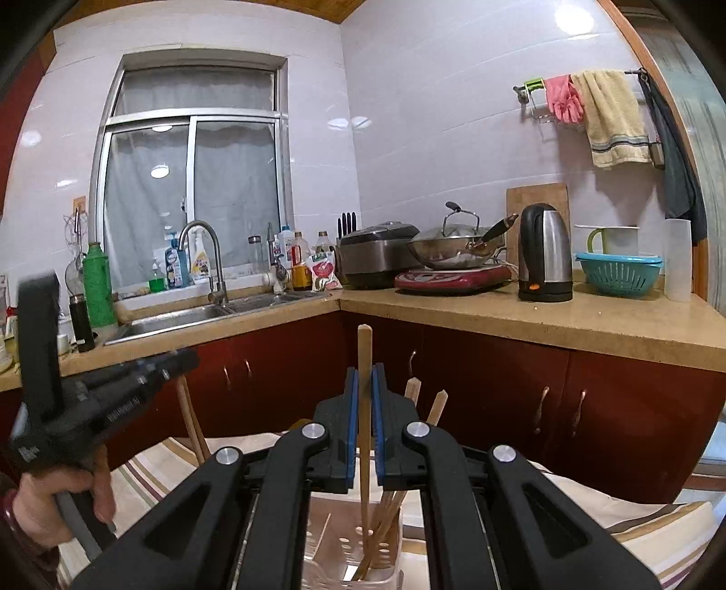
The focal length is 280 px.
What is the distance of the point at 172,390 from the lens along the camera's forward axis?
2.031 feet

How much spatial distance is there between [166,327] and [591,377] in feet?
3.370

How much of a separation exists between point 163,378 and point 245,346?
633 millimetres

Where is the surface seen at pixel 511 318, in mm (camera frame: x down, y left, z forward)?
(22, -276, 471)

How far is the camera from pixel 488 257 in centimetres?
80.4

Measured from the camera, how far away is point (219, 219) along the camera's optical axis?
52.10 inches

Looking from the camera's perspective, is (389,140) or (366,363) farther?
(389,140)

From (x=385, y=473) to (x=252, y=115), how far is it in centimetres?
181.6

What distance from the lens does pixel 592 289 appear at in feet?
1.994

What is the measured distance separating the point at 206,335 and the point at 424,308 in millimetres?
576

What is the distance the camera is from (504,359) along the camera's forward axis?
493 millimetres

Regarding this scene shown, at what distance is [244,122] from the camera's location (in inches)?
51.26

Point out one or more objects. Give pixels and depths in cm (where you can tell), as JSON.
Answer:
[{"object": "holder", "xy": [336, 545], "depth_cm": 19.0}, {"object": "L-shaped counter", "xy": [590, 313], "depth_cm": 41.4}, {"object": "sink", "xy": [182, 318]}]

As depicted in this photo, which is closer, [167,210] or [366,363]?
[366,363]

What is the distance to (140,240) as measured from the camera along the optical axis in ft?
3.555

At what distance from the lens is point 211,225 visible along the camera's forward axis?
4.262ft

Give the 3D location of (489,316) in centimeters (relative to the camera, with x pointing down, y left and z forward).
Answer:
(1.9, -24.6, 51.0)

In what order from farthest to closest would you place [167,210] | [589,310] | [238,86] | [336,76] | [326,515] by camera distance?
[336,76] → [238,86] → [167,210] → [589,310] → [326,515]
